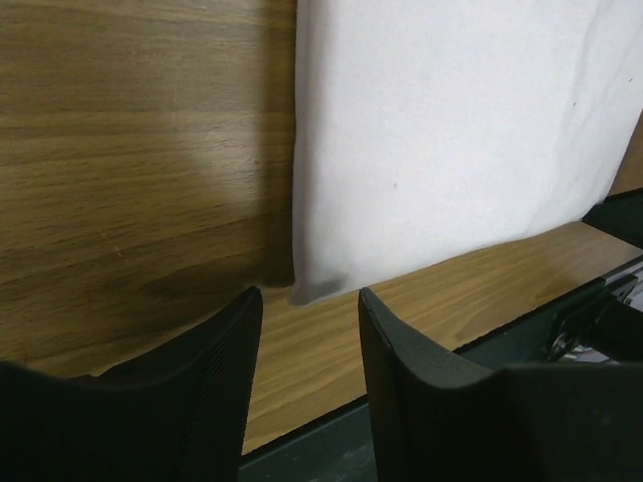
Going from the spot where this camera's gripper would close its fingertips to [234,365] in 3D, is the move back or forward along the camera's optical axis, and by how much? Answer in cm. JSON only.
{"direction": "back", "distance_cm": 5.0}

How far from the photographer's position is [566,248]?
0.333 metres

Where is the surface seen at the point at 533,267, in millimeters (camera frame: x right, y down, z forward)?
(167, 17, 310)

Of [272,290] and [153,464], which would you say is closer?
[153,464]

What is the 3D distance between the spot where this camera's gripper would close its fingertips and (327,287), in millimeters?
11

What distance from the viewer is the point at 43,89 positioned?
9.3 centimetres

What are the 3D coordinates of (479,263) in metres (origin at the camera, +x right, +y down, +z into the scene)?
(0.101, 0.012, 0.256)

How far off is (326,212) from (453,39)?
0.254 feet

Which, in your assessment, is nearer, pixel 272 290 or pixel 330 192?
pixel 330 192

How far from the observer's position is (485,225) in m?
0.200

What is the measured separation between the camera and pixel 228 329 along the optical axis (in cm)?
10.0

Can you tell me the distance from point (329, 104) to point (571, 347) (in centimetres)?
44.5

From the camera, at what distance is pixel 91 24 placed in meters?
0.093

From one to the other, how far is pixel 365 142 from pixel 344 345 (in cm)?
11.4

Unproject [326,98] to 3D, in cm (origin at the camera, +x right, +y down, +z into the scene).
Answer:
(0.1, -4.7, 12.4)

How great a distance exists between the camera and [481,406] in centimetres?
3.8

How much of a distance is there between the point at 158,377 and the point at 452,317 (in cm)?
23.3

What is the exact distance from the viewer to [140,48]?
0.101m

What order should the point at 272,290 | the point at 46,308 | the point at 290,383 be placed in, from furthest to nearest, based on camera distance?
the point at 290,383 → the point at 272,290 → the point at 46,308

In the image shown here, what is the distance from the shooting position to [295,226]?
0.146m

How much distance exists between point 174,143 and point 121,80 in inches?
0.82

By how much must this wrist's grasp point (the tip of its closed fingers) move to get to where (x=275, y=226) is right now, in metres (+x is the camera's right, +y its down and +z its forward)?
(-0.012, -0.026, 0.000)

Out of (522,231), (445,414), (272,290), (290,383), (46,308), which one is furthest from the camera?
(522,231)

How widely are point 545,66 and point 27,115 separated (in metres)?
0.197

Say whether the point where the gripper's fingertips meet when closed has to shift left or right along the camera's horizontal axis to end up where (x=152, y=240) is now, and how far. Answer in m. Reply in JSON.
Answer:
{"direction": "left", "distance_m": 0.048}

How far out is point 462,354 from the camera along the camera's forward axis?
301mm

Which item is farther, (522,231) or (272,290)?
(522,231)
